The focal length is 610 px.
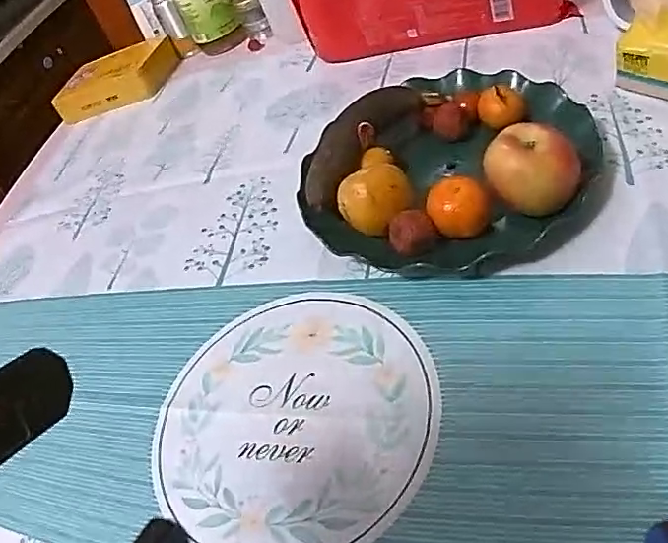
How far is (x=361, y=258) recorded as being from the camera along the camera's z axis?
42.0cm

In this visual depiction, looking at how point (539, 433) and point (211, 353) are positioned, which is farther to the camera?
point (211, 353)

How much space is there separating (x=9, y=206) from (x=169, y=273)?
405mm

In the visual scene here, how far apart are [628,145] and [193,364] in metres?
0.385

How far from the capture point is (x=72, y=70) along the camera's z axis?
1779 millimetres

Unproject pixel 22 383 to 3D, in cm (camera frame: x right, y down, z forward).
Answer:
(-7.5, 2.4, 12.9)

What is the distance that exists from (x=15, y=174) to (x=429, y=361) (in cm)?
157.5

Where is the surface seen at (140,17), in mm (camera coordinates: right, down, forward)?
(-307, -399, 847)

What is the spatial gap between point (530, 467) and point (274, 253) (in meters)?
0.271

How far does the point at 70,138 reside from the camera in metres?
0.818

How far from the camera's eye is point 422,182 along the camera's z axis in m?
0.478

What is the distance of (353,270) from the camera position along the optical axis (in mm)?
448

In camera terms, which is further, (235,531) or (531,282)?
(531,282)

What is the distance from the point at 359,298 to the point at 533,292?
0.402 feet

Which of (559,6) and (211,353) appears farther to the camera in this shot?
(559,6)

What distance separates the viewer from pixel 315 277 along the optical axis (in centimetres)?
45.7

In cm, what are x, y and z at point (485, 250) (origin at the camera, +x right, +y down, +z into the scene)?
(10.3, -1.5, 40.6)

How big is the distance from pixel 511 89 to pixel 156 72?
0.529 metres

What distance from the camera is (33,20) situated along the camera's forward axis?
1607 mm

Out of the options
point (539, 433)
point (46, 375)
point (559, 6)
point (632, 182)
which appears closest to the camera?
point (46, 375)

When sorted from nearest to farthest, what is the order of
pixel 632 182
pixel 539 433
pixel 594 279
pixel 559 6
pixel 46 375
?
pixel 46 375 < pixel 539 433 < pixel 594 279 < pixel 632 182 < pixel 559 6

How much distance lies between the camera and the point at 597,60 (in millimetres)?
534

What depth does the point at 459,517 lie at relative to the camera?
0.993 ft
